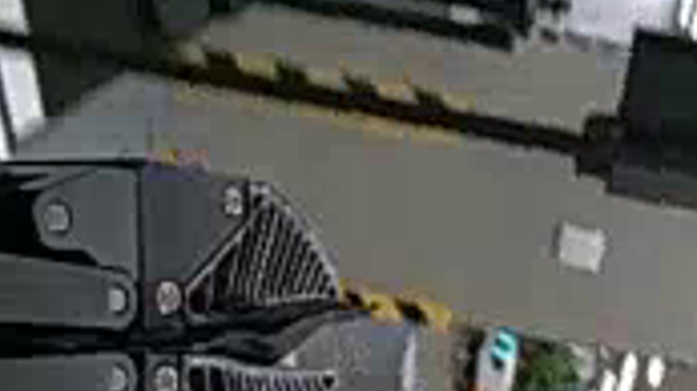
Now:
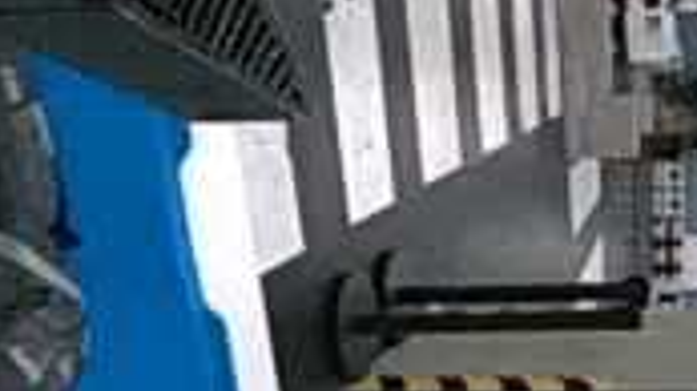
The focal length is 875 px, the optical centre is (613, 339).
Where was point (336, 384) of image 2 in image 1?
[151, 43]
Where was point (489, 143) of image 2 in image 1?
out of view
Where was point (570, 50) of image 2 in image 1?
out of view
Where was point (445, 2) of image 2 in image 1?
out of view
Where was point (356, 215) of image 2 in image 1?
out of view
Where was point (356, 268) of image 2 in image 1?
out of view
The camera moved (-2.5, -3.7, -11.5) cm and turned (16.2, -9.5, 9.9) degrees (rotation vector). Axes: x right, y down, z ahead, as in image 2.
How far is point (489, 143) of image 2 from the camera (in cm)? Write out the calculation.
Match in image 1: out of view, so can't triangulate
Depth by eye ≈ 436.8 cm
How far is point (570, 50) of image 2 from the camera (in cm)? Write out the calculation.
Match in image 1: out of view, so can't triangulate
Depth by eye ≈ 682.3 cm
